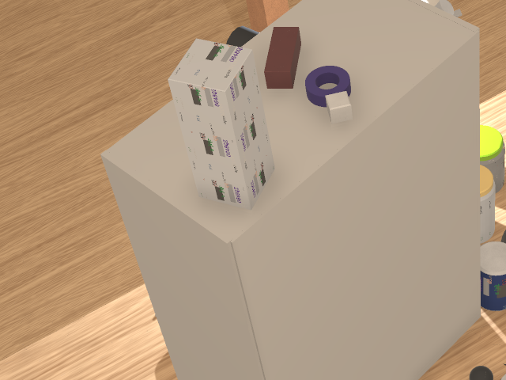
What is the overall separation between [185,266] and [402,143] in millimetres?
332

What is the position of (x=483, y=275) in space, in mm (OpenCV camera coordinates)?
(391, 146, 2014)

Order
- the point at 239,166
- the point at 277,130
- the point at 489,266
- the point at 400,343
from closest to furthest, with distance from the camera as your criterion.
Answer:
the point at 239,166 < the point at 277,130 < the point at 400,343 < the point at 489,266

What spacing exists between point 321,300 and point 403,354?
13.30 inches

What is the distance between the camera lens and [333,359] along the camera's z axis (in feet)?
5.718

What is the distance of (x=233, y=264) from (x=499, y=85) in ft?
7.577

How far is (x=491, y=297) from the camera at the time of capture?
6.713 feet

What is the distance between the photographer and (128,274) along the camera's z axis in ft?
10.814

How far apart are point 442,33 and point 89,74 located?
7.962 feet

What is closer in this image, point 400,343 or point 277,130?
point 277,130

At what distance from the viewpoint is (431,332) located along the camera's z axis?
195.3 centimetres

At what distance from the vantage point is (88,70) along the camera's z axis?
3903mm

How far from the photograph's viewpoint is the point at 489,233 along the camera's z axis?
217.0 centimetres

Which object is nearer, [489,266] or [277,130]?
[277,130]

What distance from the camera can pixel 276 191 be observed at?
1455 millimetres

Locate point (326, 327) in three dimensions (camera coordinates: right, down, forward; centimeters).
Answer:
(10.4, 19.4, 168.1)

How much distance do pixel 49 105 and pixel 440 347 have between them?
6.953 ft

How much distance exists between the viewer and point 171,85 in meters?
1.325

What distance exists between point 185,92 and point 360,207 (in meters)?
0.370

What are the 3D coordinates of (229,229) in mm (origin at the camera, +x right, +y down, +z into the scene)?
(-28, 48, 1423)

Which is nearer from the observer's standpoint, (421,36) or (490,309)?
(421,36)

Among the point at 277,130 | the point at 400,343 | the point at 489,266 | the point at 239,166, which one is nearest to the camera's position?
the point at 239,166

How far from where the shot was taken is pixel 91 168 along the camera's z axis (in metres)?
3.597
